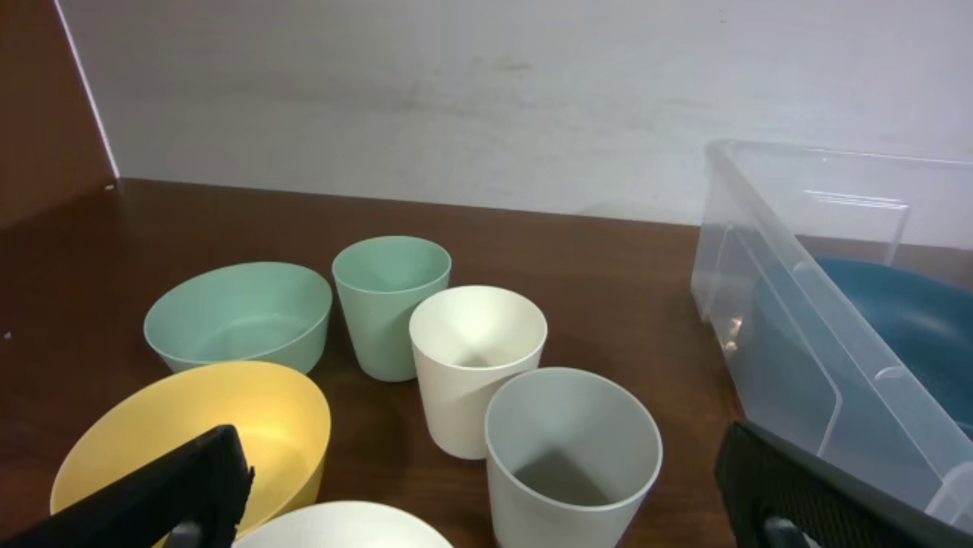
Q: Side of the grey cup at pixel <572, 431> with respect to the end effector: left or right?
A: Right.
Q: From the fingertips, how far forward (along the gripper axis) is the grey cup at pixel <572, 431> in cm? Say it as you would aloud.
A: Thirteen centimetres.
